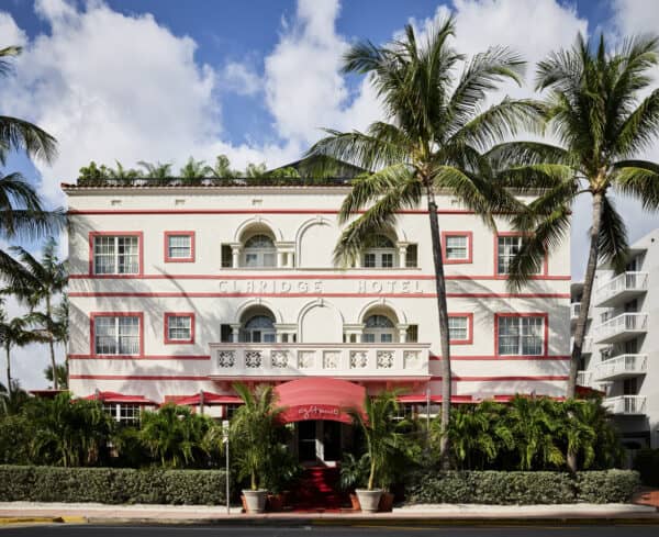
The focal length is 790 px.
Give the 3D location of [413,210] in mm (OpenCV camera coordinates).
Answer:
(3364, -2330, 31516)

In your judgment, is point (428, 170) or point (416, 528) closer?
point (416, 528)

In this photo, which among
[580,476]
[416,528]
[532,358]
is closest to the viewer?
[416,528]

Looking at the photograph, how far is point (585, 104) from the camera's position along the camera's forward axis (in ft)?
80.5

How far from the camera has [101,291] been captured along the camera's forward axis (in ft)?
103

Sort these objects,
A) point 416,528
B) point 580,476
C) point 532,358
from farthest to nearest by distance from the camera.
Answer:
point 532,358 > point 580,476 > point 416,528

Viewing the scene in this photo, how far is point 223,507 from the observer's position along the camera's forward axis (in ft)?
74.9

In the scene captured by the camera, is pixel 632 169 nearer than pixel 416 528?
No

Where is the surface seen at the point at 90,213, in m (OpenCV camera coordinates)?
(-9.57, -2.20, 31.55)

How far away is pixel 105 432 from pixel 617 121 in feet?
61.1

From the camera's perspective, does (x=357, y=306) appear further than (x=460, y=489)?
Yes

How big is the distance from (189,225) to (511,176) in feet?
42.6

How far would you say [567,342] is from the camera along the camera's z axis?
1225 inches

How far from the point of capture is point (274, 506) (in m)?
23.0

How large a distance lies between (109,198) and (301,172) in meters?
10.3

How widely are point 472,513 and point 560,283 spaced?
12398 millimetres

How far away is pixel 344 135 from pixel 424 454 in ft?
33.3

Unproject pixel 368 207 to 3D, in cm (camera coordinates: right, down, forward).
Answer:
(155, -244, 3122)

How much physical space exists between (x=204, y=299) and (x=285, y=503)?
985 centimetres

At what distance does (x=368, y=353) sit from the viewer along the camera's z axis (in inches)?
1169

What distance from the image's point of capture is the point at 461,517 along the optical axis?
21062 millimetres

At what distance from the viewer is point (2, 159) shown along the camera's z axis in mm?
25891

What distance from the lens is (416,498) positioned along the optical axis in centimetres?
2302
